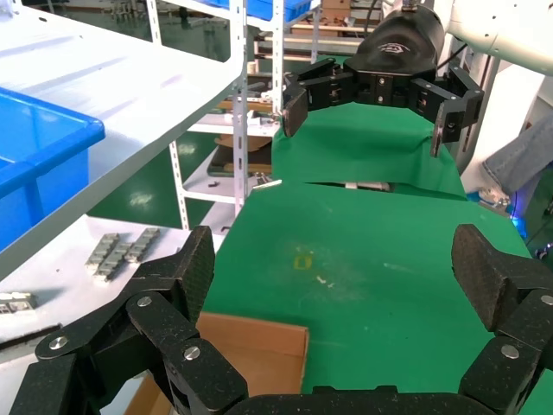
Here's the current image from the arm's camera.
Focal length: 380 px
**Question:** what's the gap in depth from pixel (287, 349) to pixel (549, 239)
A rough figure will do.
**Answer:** 1.70 m

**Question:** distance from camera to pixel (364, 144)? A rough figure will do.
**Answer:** 1.41 m

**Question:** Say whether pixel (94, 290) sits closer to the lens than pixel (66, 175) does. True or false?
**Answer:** false

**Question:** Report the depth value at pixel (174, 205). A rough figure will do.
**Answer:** 2.30 m

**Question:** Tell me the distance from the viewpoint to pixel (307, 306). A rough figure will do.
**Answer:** 0.62 m

